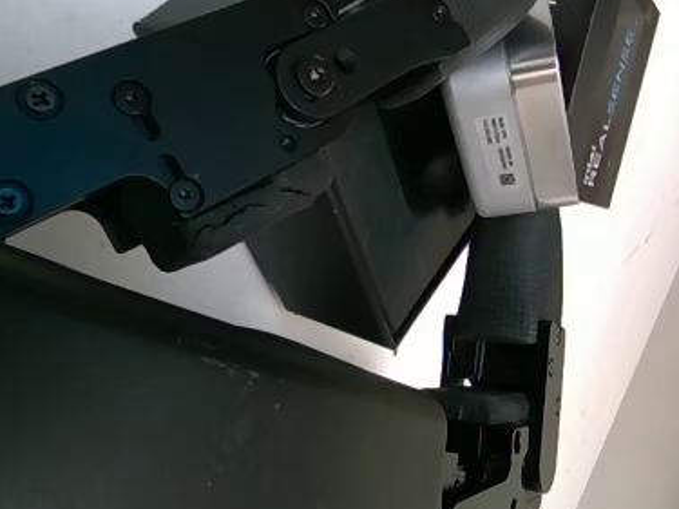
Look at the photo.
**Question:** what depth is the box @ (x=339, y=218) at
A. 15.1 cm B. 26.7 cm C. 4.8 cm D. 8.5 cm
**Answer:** A.

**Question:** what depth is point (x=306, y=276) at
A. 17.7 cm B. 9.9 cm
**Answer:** A.

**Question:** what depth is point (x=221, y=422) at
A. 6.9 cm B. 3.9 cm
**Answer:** A.

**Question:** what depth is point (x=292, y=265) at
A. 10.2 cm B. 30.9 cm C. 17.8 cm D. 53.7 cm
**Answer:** C.

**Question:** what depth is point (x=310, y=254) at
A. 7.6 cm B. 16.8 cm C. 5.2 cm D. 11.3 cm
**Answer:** B.

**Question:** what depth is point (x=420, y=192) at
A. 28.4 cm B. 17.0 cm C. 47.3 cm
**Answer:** B.

